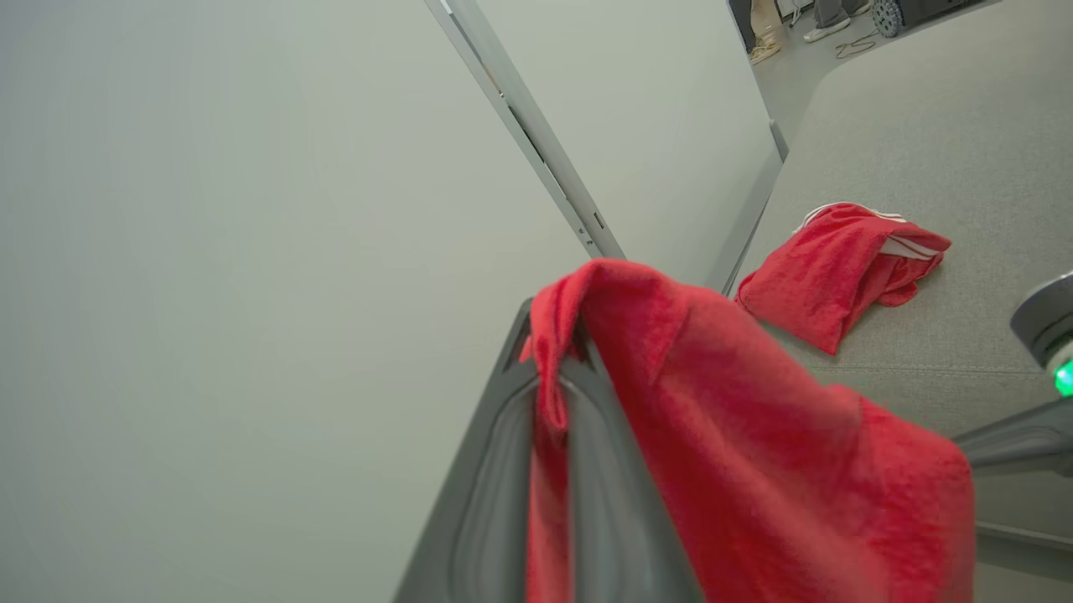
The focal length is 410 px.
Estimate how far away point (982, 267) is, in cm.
39.4
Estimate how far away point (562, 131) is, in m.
0.735
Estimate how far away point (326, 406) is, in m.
0.454
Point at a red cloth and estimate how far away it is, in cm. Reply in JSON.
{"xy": [825, 275], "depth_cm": 43.3}
